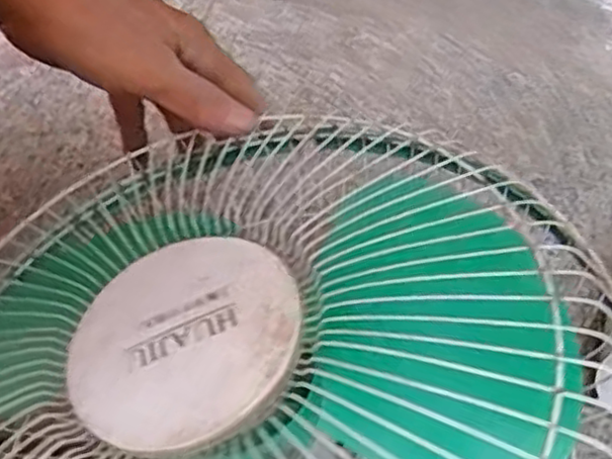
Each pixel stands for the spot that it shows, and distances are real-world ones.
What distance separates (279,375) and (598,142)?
0.490 meters

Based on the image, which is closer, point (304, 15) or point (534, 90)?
point (534, 90)

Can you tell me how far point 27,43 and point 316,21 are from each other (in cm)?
42.9

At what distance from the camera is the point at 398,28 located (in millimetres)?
725

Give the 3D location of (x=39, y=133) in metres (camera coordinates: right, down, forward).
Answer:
(-0.224, -0.080, 0.609)

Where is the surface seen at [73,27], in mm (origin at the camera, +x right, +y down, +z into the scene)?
(-102, -88, 317)

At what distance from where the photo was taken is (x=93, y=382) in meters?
0.263

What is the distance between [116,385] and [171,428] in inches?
1.27

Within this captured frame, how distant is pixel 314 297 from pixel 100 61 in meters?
0.152

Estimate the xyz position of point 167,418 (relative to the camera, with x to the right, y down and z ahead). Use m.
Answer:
(-0.048, 0.065, 0.242)

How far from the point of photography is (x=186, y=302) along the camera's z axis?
0.894 feet

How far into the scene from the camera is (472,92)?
0.665 metres

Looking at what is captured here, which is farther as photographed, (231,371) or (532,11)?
(532,11)

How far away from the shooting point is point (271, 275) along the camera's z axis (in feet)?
0.892

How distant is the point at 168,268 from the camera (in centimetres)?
28.9

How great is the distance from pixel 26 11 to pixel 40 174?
0.941 ft

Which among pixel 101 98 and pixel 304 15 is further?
pixel 304 15

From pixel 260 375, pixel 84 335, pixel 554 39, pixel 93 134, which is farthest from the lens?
pixel 554 39

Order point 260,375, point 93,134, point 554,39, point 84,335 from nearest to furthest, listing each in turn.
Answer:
point 260,375
point 84,335
point 93,134
point 554,39

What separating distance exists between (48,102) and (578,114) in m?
0.483

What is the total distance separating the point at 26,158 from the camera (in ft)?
1.956

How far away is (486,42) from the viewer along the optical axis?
70.9cm

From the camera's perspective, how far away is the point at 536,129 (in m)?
0.634
